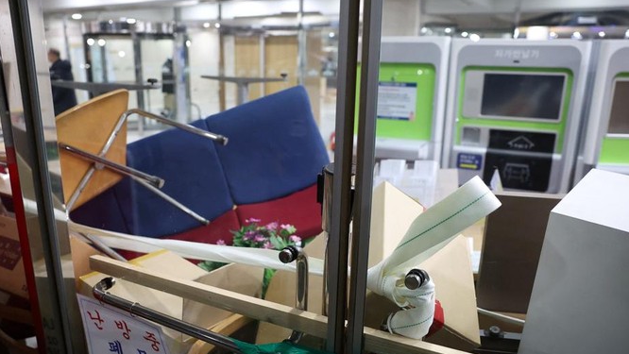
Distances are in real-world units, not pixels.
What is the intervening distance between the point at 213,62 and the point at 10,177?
6.13 metres

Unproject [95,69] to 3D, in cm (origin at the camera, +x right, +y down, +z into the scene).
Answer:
(-342, -168, 759)

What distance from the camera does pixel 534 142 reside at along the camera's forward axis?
2.80 meters

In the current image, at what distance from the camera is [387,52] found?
117 inches

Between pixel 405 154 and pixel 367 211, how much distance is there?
2.16 m

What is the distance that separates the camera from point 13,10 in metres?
1.03

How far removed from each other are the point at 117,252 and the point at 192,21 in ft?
19.3

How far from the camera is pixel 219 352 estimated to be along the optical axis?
113 centimetres

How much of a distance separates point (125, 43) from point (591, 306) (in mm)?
7597

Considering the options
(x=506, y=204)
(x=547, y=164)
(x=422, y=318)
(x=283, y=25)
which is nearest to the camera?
(x=422, y=318)

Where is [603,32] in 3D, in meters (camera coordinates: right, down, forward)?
(2.85, -1.43, 4.98)

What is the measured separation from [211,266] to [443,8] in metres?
4.81

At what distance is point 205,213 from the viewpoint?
81.5 inches

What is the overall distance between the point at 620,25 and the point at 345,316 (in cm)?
530

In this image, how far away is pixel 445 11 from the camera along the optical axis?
539 cm

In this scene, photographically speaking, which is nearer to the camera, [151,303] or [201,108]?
[151,303]

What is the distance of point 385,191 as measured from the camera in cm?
115

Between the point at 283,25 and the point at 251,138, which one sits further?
the point at 283,25

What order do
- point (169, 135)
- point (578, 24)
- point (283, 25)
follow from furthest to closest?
point (283, 25), point (578, 24), point (169, 135)

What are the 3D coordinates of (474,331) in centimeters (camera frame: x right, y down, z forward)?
(29, 28, 89)

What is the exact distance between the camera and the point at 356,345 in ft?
2.74

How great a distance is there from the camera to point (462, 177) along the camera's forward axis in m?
2.88

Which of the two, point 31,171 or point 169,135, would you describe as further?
point 169,135
